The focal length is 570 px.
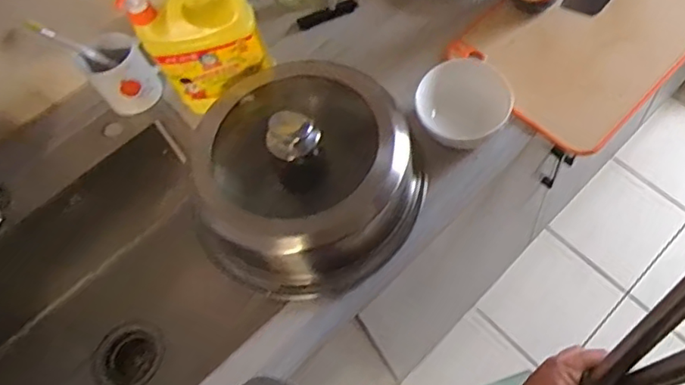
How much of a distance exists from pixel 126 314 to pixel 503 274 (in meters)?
0.864

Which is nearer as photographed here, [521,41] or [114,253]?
[521,41]

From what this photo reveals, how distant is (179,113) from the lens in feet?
3.181

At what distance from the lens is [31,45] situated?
878mm

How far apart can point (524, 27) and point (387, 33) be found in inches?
8.82

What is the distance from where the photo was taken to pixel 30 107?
3.169 feet

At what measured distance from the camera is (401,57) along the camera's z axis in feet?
2.958

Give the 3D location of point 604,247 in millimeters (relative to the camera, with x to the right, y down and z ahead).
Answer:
(665, 142, 1397)

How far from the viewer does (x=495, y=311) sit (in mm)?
1442

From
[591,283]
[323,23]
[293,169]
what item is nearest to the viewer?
[293,169]

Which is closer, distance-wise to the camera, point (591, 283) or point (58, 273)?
point (58, 273)

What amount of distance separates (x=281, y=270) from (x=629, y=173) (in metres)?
1.177

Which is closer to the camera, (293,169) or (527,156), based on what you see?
(293,169)

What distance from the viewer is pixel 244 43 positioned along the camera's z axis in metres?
0.794

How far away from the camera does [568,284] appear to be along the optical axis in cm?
140.8

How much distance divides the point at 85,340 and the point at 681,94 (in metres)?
1.713

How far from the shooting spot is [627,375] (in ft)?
1.582

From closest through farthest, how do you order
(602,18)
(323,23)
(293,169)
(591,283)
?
(293,169), (602,18), (323,23), (591,283)

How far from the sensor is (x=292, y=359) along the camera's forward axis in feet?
2.454

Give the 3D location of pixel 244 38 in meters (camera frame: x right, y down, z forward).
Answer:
(-0.131, -0.210, 0.788)

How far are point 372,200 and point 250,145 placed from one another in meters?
0.251

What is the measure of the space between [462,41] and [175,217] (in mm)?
584

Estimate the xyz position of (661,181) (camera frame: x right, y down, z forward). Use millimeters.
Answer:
(923, -31, 1562)
